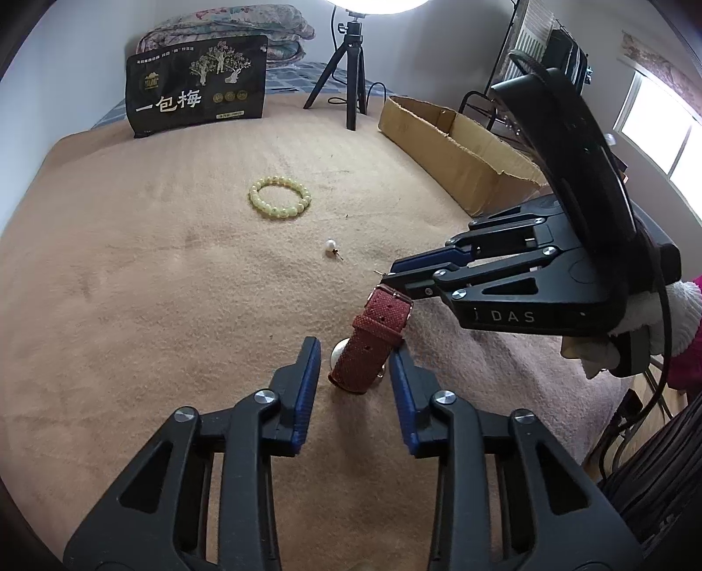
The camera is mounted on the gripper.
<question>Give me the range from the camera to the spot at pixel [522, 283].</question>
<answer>10 cm</answer>
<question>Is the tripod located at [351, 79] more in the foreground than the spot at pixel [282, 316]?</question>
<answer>no</answer>
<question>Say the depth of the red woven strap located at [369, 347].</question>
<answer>11 cm</answer>
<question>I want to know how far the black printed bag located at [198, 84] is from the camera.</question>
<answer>29 cm</answer>
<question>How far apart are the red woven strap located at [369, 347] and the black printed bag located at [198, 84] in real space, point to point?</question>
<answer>44 cm</answer>
